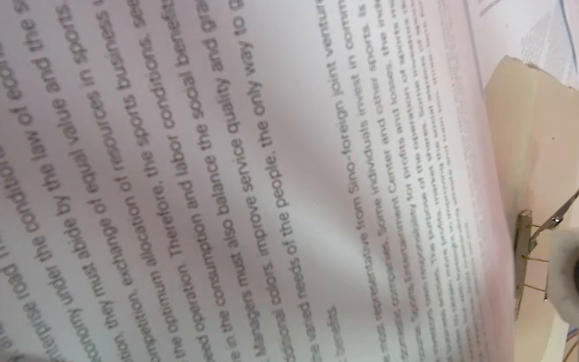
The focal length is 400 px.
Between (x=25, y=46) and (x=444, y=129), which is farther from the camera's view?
(x=444, y=129)

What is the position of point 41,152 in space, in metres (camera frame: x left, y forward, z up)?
(0.048, 0.077, 0.005)

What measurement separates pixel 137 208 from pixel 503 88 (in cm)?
24.6

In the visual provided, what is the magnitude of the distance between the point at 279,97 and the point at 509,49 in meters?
0.212

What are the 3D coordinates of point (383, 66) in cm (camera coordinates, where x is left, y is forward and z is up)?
(-3.2, 13.4, 3.6)

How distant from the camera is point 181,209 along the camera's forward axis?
9.7 centimetres

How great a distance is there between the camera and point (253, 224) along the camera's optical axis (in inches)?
4.36

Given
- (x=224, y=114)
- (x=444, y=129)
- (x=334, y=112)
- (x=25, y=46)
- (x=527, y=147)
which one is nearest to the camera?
(x=25, y=46)

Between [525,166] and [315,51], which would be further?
[525,166]

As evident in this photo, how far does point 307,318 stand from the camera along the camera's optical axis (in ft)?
0.433

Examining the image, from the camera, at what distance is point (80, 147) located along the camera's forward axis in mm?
82

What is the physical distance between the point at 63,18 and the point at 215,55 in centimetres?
3.3

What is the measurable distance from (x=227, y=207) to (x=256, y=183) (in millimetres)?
11

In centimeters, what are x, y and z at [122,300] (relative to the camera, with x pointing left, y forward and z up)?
(3.8, 9.1, -2.6)

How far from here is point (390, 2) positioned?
13.4 centimetres

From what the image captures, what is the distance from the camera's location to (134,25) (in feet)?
0.282

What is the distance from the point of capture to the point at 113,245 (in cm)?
8.7

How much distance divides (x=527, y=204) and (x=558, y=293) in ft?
0.673

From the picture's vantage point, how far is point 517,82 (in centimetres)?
27.1

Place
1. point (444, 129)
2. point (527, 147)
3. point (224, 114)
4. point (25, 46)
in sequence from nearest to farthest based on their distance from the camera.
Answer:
point (25, 46) < point (224, 114) < point (444, 129) < point (527, 147)

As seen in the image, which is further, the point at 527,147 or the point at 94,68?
the point at 527,147

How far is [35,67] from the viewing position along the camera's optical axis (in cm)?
7.5

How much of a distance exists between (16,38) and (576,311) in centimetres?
18.5
